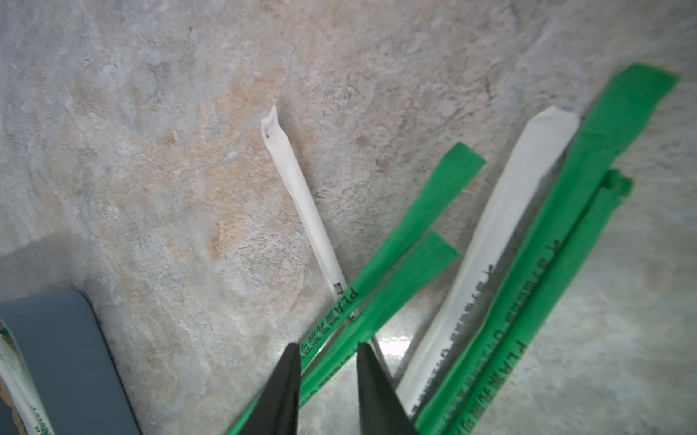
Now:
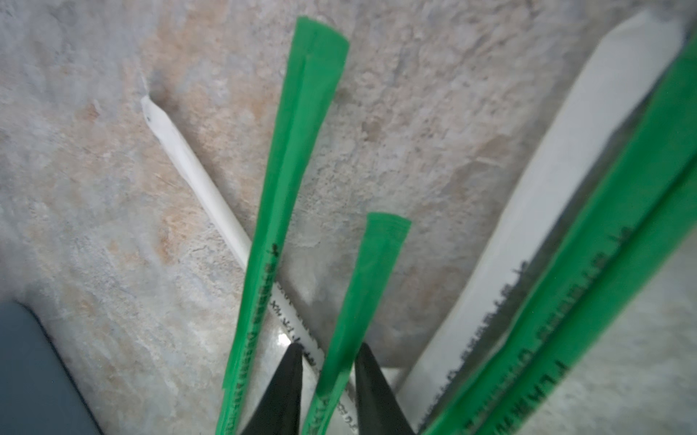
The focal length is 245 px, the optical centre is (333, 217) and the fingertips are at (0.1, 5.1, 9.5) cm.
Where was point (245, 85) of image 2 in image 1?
[292, 128]
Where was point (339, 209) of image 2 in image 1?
[356, 220]
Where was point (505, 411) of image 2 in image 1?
[484, 383]
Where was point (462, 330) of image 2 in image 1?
[452, 316]
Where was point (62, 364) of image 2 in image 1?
[107, 347]
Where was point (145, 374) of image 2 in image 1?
[182, 355]
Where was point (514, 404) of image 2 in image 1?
[490, 376]
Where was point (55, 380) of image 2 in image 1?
[101, 359]
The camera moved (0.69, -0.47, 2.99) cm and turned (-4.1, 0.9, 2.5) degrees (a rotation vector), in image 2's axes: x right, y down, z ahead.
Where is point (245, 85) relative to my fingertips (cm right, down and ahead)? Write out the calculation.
In image 1: (292, 128)
Lens distortion: small
With the camera's turn undone = (292, 128) rotated by (4.1, -0.9, -2.5) degrees = (282, 109)
Parallax in x = 282 - 245 = 37 px
Pixels from centre = 282 - 333 = -51 px
Depth = (focal length × move right - pixels from centre × move ahead) / parallax = (245 × 0.69 - (-51) × 2.99) / 37 = (169.05 - (-152.49)) / 37 = 321.54 / 37 = 8.7 cm
Right of the camera ≈ -3.1 cm
Down from the camera ≈ -4.4 cm
Offset = (right, down, depth) - fingertips = (-3.1, -4.4, 8.7) - (0.1, 5.1, 9.5) = (-3.2, -9.5, -0.8) cm
Would the fingertips close on that exact spot? no
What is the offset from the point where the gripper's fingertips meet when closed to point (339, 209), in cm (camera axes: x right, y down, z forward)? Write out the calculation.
In image 1: (356, 220)
Lens distortion: small
With the camera's turn undone = (356, 220) rotated by (4.1, -0.9, -2.5) degrees = (352, 202)
Parallax in x = 352 - 339 = 13 px
Pixels from centre = 352 - 333 = 19 px
Depth = (focal length × move right - pixels from centre × move ahead) / parallax = (245 × 0.69 - 19 × 2.99) / 13 = (169.05 - 56.81) / 13 = 112.24 / 13 = 8.6 cm
Right of the camera = (x - centre x) × depth / focal length = (339 - 333) × 8.6 / 245 = 0.2 cm
Down from the camera = (y - centre y) × depth / focal length = (209 - 217) × 8.6 / 245 = -0.3 cm
Offset = (right, down, depth) - fingertips = (0.2, -0.3, 8.6) - (0.1, 5.1, 9.5) = (0.1, -5.4, -0.9) cm
Would the fingertips close on that exact spot? no
